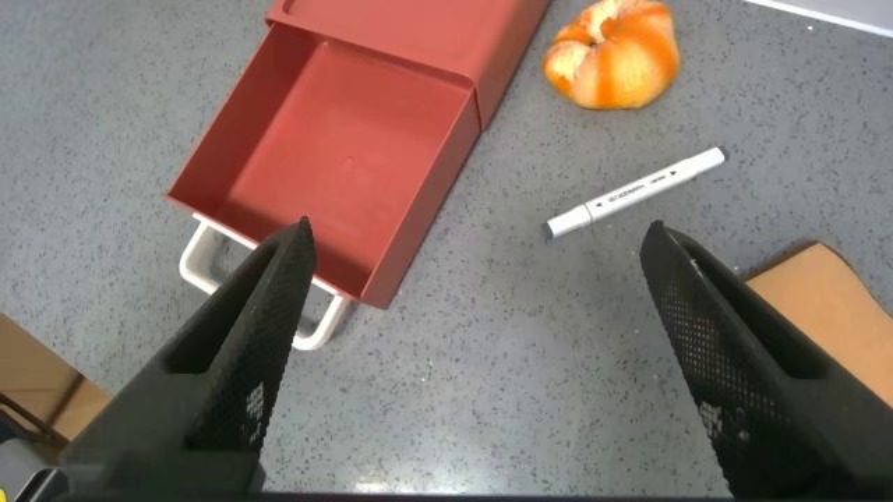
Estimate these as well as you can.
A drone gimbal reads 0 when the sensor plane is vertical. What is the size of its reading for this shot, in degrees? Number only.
70

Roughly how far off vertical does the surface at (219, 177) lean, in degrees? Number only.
1

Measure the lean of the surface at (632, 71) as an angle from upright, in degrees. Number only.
57

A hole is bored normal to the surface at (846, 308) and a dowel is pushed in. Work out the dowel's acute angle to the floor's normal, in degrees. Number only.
0

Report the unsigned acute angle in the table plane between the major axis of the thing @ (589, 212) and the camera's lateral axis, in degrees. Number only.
22

